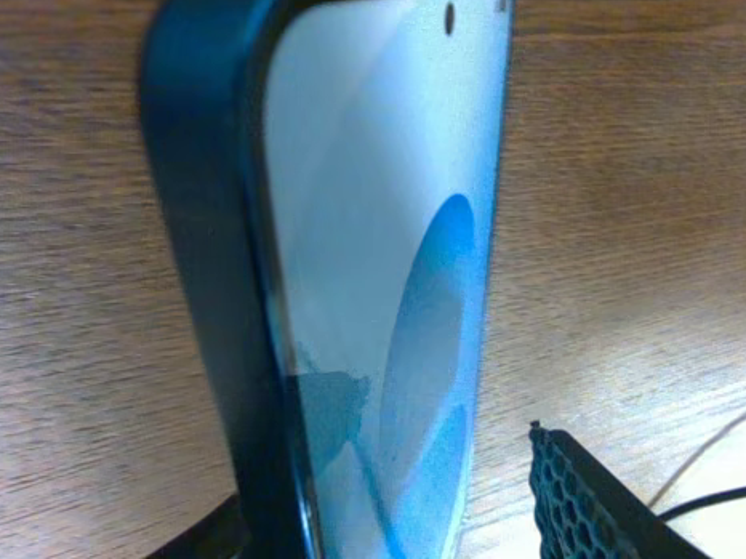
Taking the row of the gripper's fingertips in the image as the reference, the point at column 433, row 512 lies below it.
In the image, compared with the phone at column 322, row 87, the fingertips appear lower.
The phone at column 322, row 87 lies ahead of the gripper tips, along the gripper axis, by 0.9cm.
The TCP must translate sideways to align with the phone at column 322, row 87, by 1.8cm to the left.
